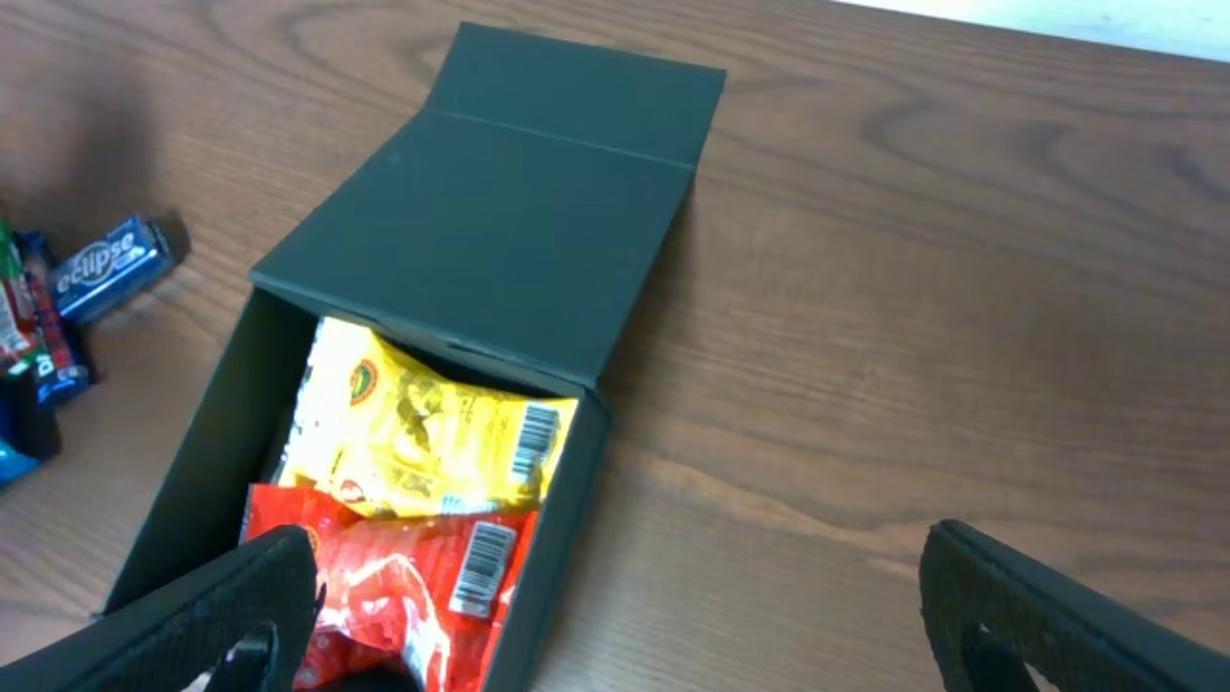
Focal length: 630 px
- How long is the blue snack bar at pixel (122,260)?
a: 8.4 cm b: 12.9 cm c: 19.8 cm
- a: 8.4 cm
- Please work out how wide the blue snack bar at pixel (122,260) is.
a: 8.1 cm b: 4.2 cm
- b: 4.2 cm
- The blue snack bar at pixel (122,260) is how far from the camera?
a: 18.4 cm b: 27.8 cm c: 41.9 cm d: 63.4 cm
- c: 41.9 cm
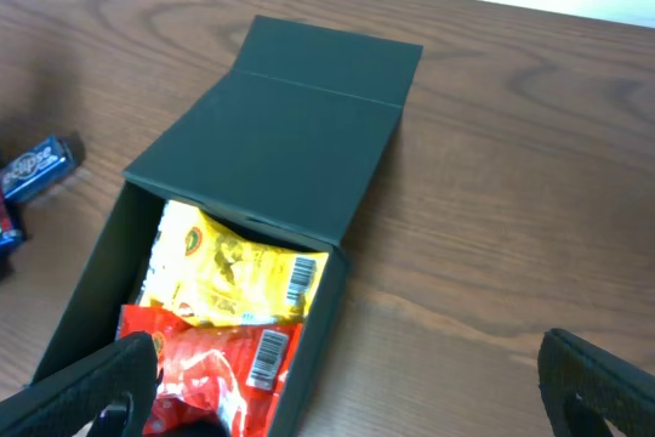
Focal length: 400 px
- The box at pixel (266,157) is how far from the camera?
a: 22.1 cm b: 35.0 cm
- b: 35.0 cm
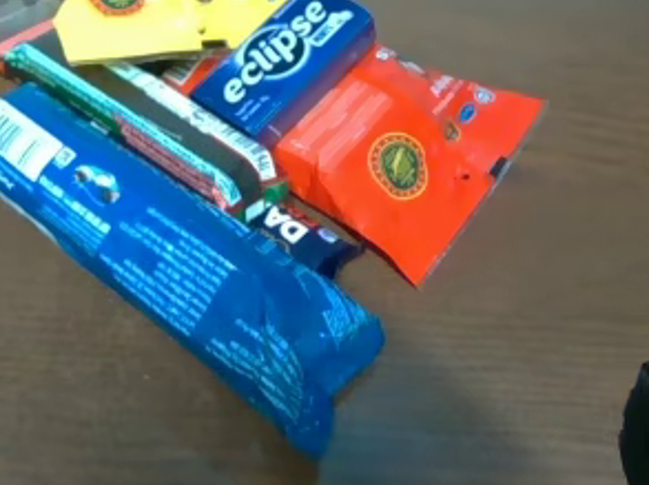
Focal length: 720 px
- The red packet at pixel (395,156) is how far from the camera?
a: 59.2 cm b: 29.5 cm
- b: 29.5 cm
